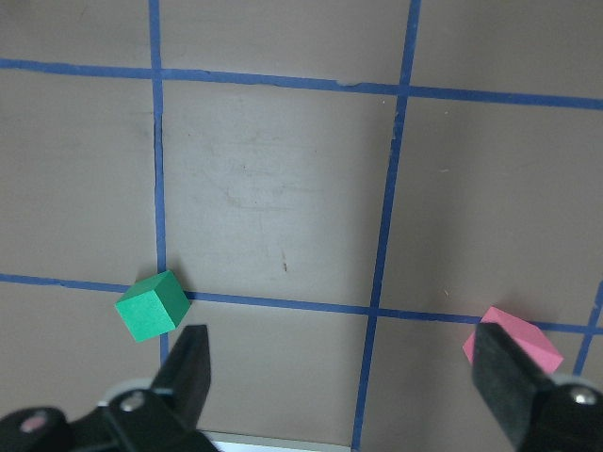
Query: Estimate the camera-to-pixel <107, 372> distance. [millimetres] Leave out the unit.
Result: 546
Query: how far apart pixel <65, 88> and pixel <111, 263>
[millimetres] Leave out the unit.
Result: 191
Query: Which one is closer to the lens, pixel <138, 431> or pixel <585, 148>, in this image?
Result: pixel <138, 431>
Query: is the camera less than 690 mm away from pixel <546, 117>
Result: Yes.
